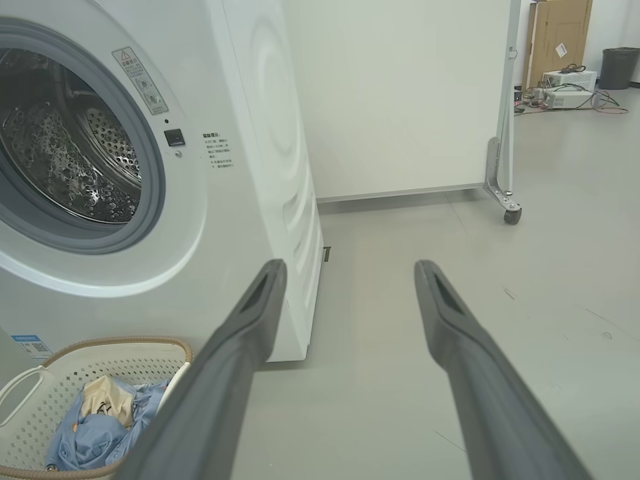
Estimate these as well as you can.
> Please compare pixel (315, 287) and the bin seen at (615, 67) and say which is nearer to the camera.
Pixel (315, 287).
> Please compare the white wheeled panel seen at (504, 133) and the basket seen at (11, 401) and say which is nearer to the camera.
The basket.
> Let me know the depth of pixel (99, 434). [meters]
0.467m.
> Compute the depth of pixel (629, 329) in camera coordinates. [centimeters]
54.4cm.
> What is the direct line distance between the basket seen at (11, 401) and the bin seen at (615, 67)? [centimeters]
337.2cm.
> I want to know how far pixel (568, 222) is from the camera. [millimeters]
881mm.
